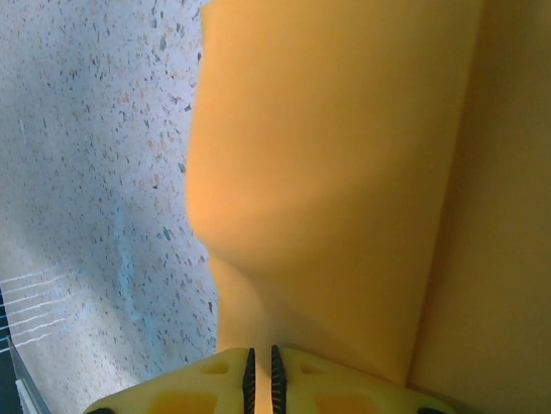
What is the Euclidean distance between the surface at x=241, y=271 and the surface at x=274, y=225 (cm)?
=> 1.9
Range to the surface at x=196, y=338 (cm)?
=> 12.9
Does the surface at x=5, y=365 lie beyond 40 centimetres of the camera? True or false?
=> true
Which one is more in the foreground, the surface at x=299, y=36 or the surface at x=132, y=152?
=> surface at x=299, y=36
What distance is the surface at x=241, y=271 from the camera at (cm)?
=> 9.7
